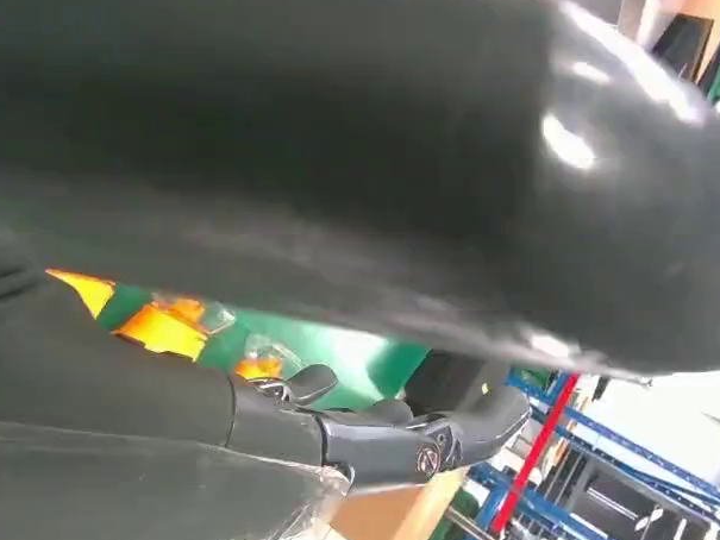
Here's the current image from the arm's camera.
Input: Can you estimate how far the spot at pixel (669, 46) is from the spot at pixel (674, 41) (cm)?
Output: 2.6 cm or so.
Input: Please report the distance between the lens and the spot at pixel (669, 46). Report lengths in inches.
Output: 49.8 in from the camera.
